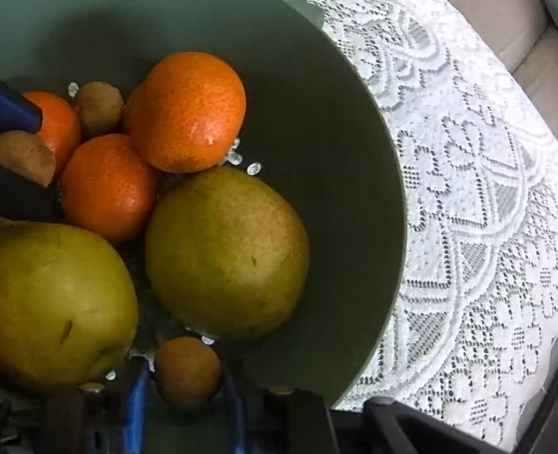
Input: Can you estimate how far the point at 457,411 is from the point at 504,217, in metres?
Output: Roughly 0.149 m.
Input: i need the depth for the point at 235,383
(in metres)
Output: Roughly 0.119 m.
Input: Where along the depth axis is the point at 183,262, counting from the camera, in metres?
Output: Roughly 0.162 m.
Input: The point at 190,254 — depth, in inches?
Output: Roughly 6.3 in.
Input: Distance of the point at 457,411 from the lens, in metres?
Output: Roughly 0.257 m.
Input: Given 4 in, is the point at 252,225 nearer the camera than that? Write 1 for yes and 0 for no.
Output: 0
